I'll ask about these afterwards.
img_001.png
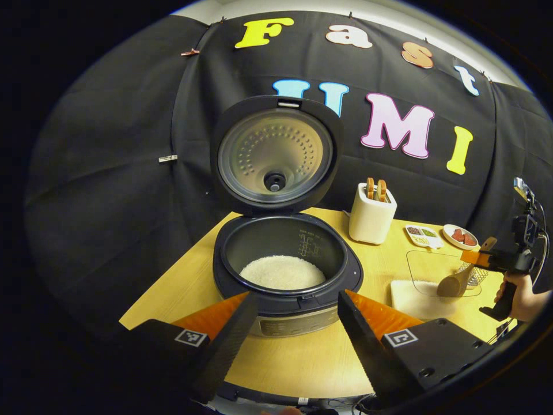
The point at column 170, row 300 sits 313 millimetres from the camera.
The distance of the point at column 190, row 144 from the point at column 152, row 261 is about 684 millimetres.
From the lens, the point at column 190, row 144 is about 806 millimetres away.
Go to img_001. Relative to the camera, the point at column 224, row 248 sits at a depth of 278 millimetres.
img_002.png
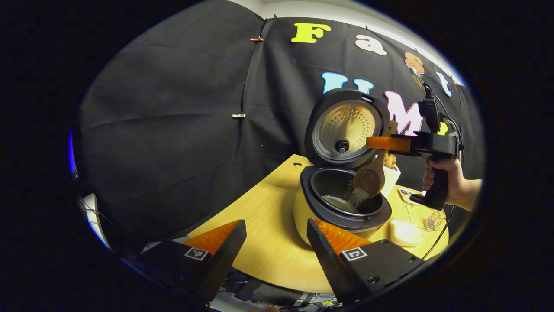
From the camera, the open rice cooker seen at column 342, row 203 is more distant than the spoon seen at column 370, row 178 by 87 millimetres.
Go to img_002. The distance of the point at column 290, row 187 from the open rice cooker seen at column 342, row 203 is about 225 millimetres.
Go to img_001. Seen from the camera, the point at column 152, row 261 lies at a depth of 734 millimetres.
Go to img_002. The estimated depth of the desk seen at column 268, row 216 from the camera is 385 millimetres.
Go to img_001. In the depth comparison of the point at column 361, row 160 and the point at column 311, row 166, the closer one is the point at column 311, row 166.
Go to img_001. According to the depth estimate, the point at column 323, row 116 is 251 millimetres from the camera.
